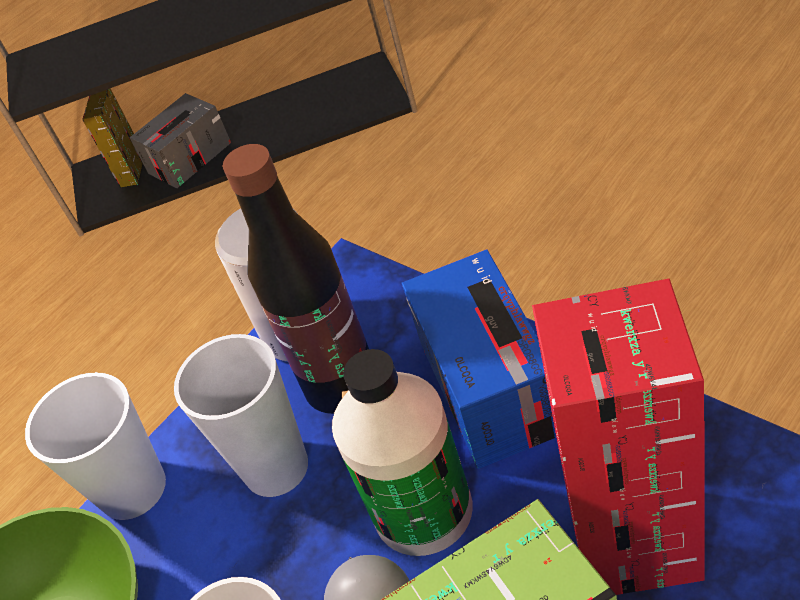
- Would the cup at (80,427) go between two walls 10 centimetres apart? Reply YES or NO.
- YES
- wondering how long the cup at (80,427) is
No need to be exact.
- Around 11 centimetres, longest side.
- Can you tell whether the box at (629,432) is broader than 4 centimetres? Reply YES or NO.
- YES
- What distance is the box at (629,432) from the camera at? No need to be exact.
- The box at (629,432) sits about 52 centimetres away.
